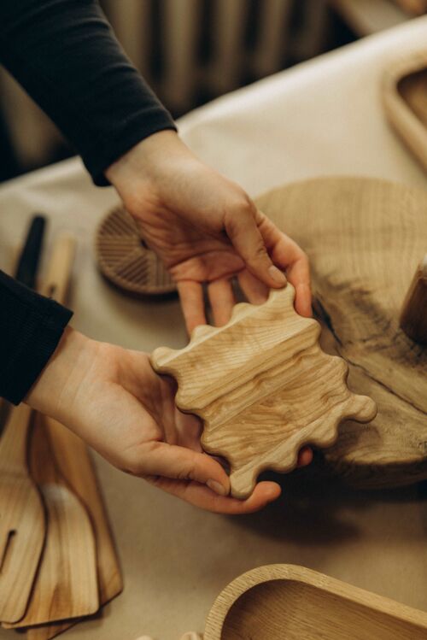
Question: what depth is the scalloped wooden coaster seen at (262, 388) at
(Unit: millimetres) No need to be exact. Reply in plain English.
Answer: The scalloped wooden coaster seen at (262, 388) sits 579 millimeters from the camera.

